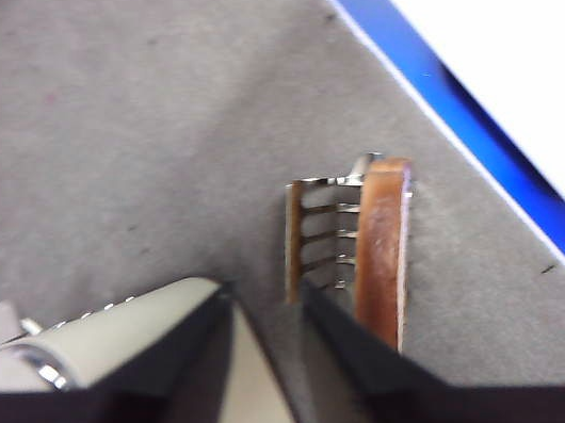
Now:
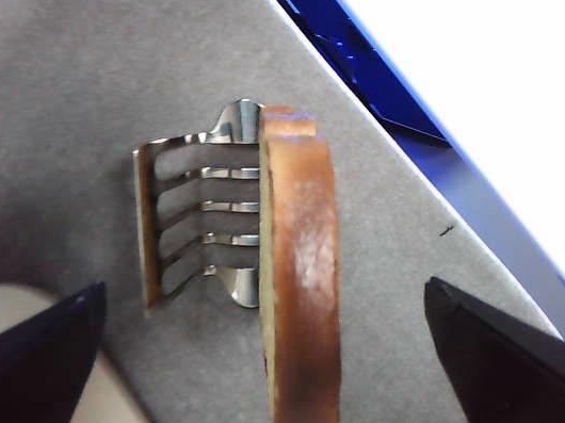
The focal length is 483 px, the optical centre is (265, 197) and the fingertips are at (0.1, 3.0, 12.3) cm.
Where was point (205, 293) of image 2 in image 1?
[336, 302]
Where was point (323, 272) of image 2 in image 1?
[387, 254]
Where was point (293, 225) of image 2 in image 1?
[371, 225]
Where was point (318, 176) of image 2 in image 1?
[391, 196]
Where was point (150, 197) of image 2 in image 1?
[297, 219]
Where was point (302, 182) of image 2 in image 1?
[380, 199]
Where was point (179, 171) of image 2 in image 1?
[321, 203]
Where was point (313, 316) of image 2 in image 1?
[379, 281]
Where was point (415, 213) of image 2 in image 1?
[518, 251]
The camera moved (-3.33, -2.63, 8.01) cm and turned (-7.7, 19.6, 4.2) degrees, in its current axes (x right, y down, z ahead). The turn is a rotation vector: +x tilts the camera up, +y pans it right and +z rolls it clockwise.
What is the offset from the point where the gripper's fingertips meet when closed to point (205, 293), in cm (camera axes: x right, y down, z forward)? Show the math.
In image 1: (336, 302)
Lens distortion: small
Corrected for the turn = (336, 302) rotated by (7.7, -19.6, -4.2) degrees = (174, 236)
Disparity in y = 236 - 293 = -57 px
Pixels from centre = 236 - 197 = 39 px
Depth = (focal length · move down - pixels from centre · move ahead) / disparity = (483 · (-2.63) - 39 · 8.01) / (-57) = (-1270.29 - 312.39) / (-57) = -1582.68 / (-57) = 27.8 cm
Right of the camera = (x - centre x) · depth / focal length = (205 - 265) · 27.8 / 483 = -3.5 cm
Down from the camera = (y - centre y) · depth / focal length = (293 - 197) · 27.8 / 483 = 5.5 cm
Offset = (right, down, depth) - fingertips = (-3.5, 5.5, 27.8) - (0.1, 3.0, 12.3) = (-3.6, 2.5, 15.5) cm
Between the fingers? no
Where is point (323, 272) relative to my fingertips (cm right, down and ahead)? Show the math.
In image 1: (387, 254)
Lens distortion: small
Corrected for the turn = (387, 254) rotated by (7.7, -19.6, -4.2) degrees = (220, 185)
Disparity in x = 220 - 323 = -103 px
Pixels from centre = 220 - 265 = -45 px
Depth = (focal length · move right - pixels from centre · move ahead) / disparity = (483 · (-3.33) - (-45) · 8.01) / (-103) = (-1608.39 - (-360.45)) / (-103) = -1247.94 / (-103) = 12.1 cm
Right of the camera = (x - centre x) · depth / focal length = (323 - 265) · 12.1 / 483 = 1.5 cm
Down from the camera = (y - centre y) · depth / focal length = (272 - 197) · 12.1 / 483 = 1.9 cm
Offset = (right, down, depth) - fingertips = (1.5, 1.9, 12.1) - (0.1, 3.0, 12.3) = (1.4, -1.1, -0.2) cm
Between the fingers? maybe
